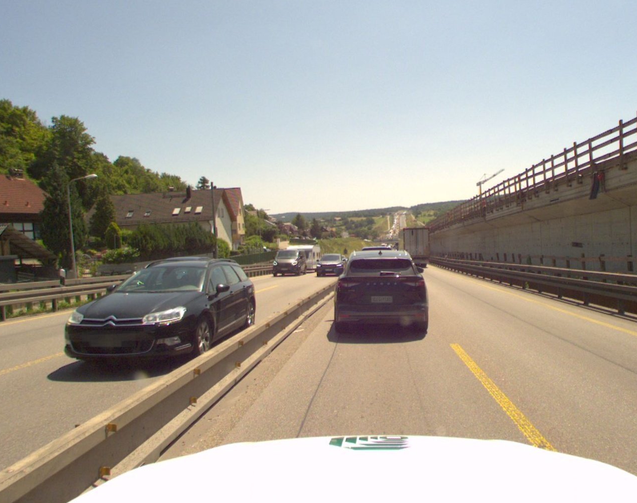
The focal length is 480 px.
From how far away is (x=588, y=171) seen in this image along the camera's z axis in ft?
61.3

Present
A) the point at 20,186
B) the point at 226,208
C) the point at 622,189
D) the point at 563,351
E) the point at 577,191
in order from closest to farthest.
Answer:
1. the point at 563,351
2. the point at 622,189
3. the point at 577,191
4. the point at 20,186
5. the point at 226,208

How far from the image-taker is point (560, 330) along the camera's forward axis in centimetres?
873

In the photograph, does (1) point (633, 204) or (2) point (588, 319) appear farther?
(1) point (633, 204)

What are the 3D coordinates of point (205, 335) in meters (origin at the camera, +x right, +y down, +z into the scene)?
(-1.81, 1.37, 8.22)

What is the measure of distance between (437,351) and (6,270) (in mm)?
36428

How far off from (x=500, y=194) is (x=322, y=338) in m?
26.9

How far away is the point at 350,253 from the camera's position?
9540mm

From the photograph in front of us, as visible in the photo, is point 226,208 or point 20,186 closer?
point 20,186

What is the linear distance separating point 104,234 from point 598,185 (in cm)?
4831

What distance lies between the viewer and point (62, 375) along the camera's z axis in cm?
669

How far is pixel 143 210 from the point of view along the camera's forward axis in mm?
68920

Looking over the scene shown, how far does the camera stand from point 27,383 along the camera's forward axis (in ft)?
21.0

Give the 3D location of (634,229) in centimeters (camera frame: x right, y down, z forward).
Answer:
(1204, -81, 1726)

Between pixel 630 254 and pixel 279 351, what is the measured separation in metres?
13.4

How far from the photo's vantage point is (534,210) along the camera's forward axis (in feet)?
83.9

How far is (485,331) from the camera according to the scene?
9006 mm

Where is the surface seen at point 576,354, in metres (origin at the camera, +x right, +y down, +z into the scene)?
(3.84, 1.49, 6.79)

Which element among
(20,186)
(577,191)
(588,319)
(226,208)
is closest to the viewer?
(588,319)

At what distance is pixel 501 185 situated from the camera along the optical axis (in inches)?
1243

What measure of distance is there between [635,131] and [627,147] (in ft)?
2.14

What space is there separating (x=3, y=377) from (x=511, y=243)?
3276 centimetres
